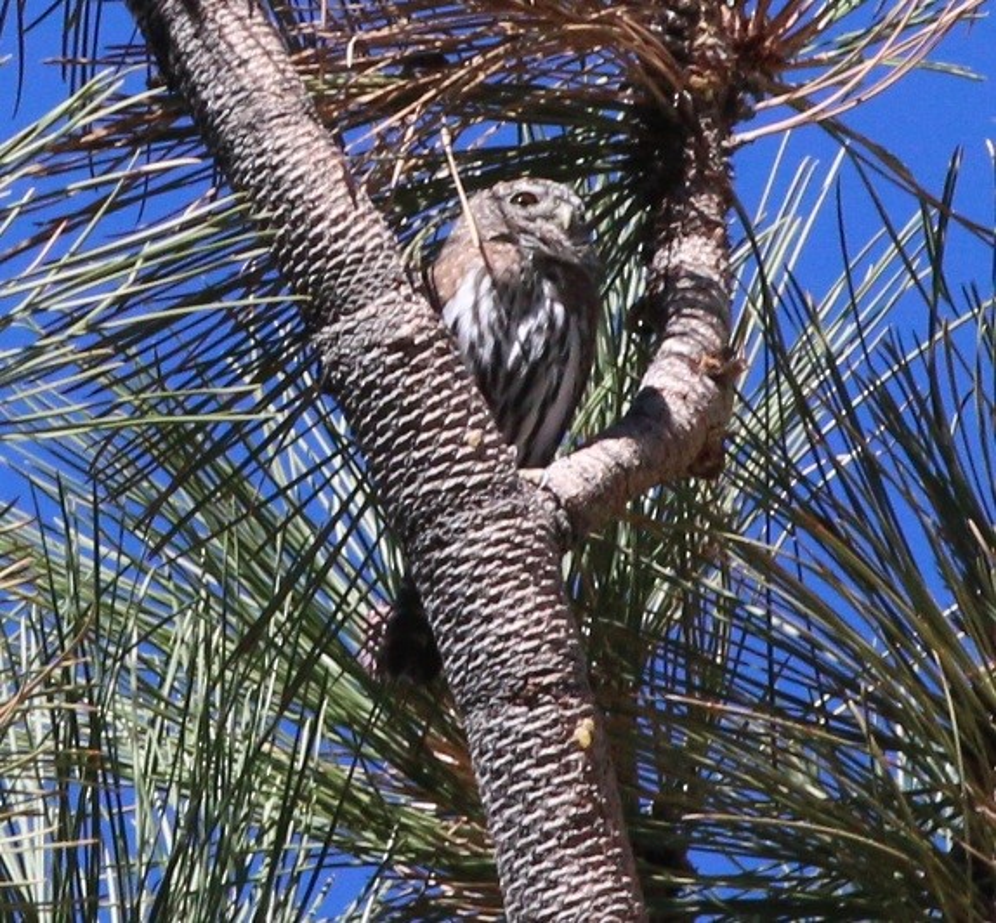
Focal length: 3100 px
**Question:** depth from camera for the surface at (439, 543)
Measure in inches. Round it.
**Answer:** The camera sees the surface at (439, 543) at a depth of 30 inches.

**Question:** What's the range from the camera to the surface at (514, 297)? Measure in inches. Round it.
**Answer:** In camera coordinates, the surface at (514, 297) has a depth of 42 inches.

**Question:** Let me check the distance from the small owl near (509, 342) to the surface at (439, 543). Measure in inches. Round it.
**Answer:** A straight line from the small owl near (509, 342) to the surface at (439, 543) would be 12 inches long.

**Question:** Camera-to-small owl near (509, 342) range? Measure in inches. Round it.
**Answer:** Seen from the camera, the small owl near (509, 342) lies at a depth of 42 inches.

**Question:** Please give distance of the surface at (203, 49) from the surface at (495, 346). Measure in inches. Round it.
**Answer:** The Euclidean distance from the surface at (203, 49) to the surface at (495, 346) measures 11 inches.

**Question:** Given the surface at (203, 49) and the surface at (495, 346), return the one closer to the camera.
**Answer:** Of the two, the surface at (203, 49) and the surface at (495, 346), the one nearest the camera is the surface at (203, 49).

